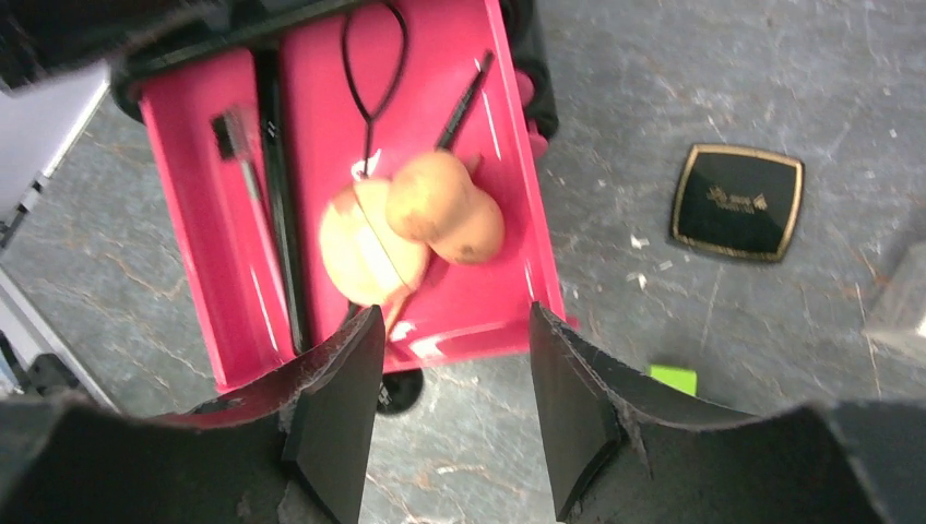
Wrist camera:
Hand placement for shoving the black square compact toward the gripper: right or left side of it, from the camera's view?

right

Would turning the camera to the right make the black square compact drift toward the edge of the frame?

no

Suppose the green block located at column 679, row 373 gets nudged to the right in the picture; would it end up more centred?

no

Gust hitting the green block located at column 679, row 373 on its outward-facing side: would it move right or left in the photo?

left

